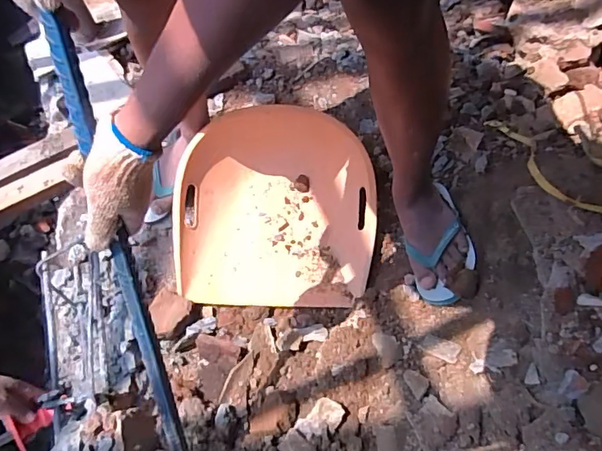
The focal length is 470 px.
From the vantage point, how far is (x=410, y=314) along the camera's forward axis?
827 millimetres

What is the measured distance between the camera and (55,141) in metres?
1.062

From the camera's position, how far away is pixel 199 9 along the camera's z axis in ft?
1.277

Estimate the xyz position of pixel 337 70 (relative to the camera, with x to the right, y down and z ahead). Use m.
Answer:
(0.087, -0.371, 1.135)

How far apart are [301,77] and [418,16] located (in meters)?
0.630

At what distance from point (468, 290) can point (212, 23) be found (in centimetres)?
59.3

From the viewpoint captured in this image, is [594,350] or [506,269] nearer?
[594,350]

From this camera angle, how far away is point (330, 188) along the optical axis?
40.21 inches

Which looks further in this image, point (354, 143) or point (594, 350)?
point (354, 143)

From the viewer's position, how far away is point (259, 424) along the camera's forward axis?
2.414 ft

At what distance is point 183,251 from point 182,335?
171 mm

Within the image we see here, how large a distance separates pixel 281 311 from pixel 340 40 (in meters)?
0.697

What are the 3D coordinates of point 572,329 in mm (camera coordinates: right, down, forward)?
(358, 137, 626)

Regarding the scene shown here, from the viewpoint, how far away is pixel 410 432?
674 mm

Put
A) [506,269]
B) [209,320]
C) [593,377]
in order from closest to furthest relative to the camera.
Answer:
1. [593,377]
2. [506,269]
3. [209,320]

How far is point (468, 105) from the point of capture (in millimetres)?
1030

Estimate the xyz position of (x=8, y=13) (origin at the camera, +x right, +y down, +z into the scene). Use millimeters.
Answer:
(-1197, -868, 1939)

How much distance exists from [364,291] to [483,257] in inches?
8.73

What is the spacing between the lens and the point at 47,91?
121.0 centimetres

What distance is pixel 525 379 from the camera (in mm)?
632

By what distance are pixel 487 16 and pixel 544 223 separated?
0.691 metres

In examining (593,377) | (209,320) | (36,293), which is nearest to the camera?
(593,377)

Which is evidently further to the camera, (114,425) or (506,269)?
(506,269)
